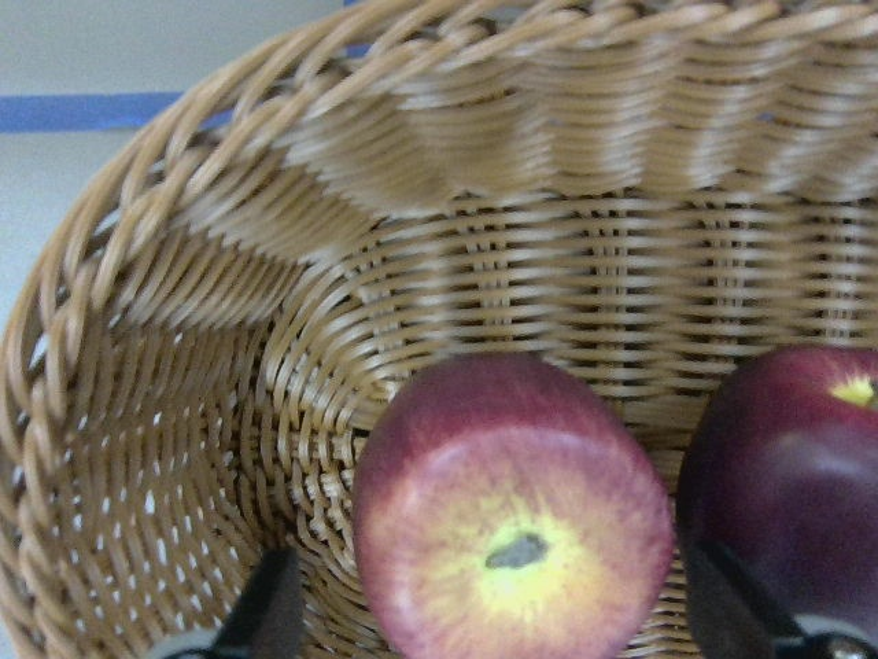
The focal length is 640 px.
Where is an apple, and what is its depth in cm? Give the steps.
Location: (513, 527)
Edge pixels: (354, 505), (670, 505)
Size in pixels = 670 − 354 = 316 px
Actual size ≈ 6.9 cm
Distance = focal length × actual size ÷ size in pixels = 640 × 6.9 ÷ 316 = 14.0 cm
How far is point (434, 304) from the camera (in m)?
0.185
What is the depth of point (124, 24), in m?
0.172
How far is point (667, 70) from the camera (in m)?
0.131
